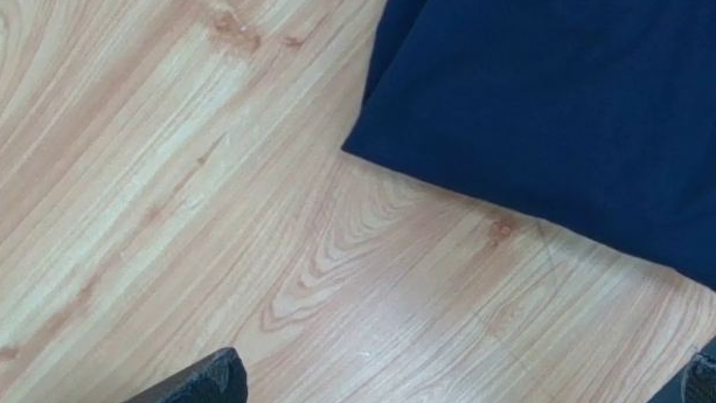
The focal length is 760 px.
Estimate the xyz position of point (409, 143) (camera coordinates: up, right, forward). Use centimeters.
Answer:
(2.9, 2.7, 38.4)

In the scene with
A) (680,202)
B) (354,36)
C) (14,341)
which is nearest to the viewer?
(680,202)

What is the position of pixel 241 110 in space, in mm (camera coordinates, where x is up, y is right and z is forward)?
(46, -58, 405)

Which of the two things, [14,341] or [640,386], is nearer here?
[640,386]

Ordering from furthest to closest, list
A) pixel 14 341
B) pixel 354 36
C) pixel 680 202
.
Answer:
pixel 14 341 > pixel 354 36 > pixel 680 202

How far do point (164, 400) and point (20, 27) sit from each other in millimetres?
361

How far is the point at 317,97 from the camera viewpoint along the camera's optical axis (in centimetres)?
39.8

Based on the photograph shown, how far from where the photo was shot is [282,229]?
401mm

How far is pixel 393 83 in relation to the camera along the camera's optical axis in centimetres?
38.2

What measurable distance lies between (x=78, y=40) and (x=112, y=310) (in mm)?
140

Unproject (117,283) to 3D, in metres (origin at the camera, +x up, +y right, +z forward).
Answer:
(-0.044, -0.125, 0.416)

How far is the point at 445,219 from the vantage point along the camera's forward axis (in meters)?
0.386

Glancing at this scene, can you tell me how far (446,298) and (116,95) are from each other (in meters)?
0.200

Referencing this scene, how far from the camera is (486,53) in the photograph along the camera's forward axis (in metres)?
0.380

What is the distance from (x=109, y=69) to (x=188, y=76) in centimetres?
4.2

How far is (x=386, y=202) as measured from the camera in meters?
0.392

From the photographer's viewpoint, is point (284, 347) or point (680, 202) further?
point (284, 347)

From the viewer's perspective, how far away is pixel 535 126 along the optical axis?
375 millimetres

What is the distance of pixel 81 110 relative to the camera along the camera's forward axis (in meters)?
0.420

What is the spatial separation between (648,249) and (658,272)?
1.6 cm

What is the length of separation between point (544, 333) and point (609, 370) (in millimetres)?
38

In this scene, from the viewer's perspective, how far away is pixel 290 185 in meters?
0.401
